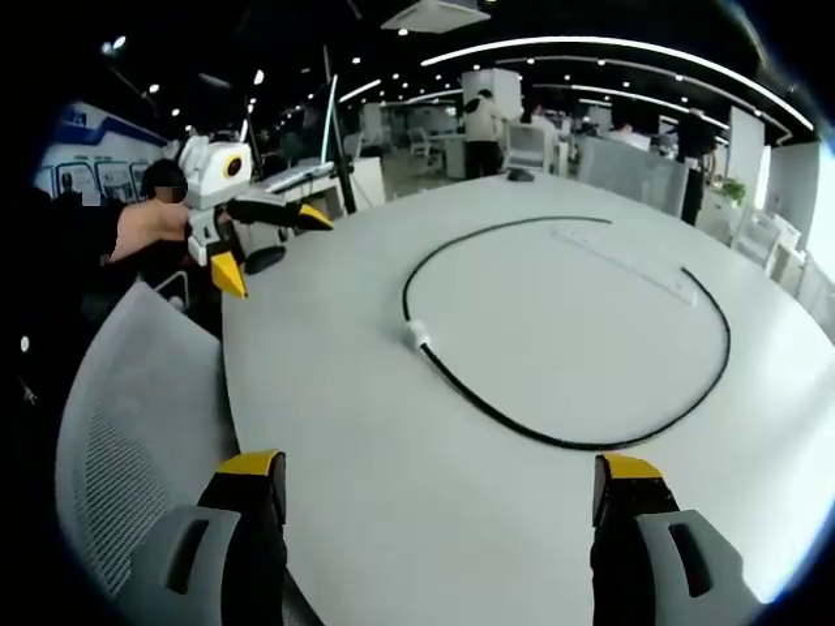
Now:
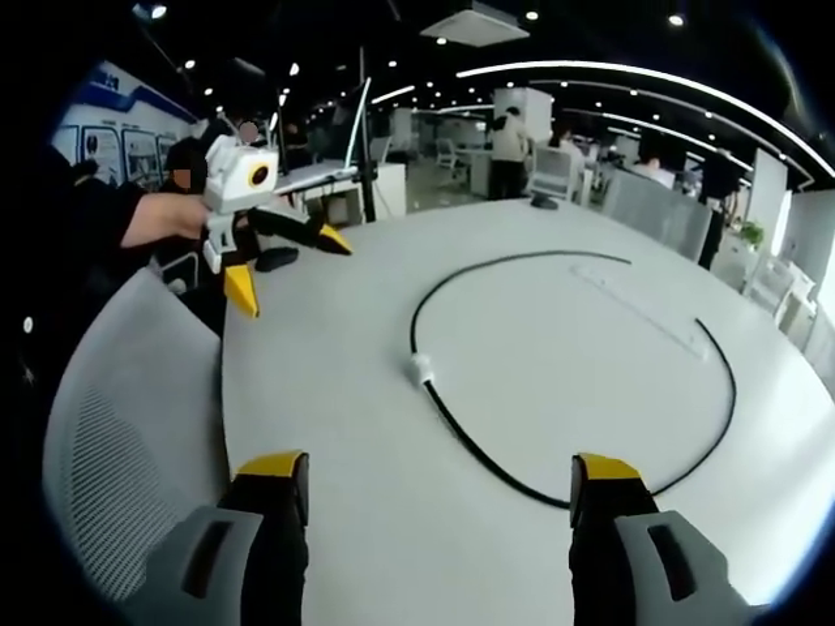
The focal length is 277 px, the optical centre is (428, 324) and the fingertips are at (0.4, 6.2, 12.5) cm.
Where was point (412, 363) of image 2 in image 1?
[408, 330]
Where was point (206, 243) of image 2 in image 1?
[190, 239]
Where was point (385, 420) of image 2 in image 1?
[387, 385]
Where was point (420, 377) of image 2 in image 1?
[416, 341]
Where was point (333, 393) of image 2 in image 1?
[333, 368]
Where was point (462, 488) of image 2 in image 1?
[469, 440]
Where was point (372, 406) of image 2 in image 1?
[373, 374]
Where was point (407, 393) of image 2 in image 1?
[405, 358]
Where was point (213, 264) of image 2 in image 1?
[199, 256]
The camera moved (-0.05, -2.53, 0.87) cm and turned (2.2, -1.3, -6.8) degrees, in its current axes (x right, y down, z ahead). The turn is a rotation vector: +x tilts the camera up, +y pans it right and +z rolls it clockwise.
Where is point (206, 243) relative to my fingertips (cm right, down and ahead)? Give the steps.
In image 1: (190, 239)
Lens distortion: too large to triangulate
Estimated depth ≈ 17.2 cm
Right of the camera ≈ -18.9 cm
Down from the camera ≈ -6.9 cm
From the fingertips = (right, down, depth) − fingertips = (-18.9, -6.9, 17.2) − (0.4, 6.2, 12.5) = (-19.3, -13.1, 4.7) cm
Would the fingertips close on that exact spot? no
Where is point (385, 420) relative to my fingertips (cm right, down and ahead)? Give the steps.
In image 1: (387, 385)
Lens distortion: too large to triangulate
Estimated depth ≈ 23.7 cm
Right of the camera ≈ -3.9 cm
Down from the camera ≈ 8.7 cm
From the fingertips = (right, down, depth) − fingertips = (-3.9, 8.7, 23.7) − (0.4, 6.2, 12.5) = (-4.3, 2.5, 11.2) cm
Would the fingertips close on that exact spot? no
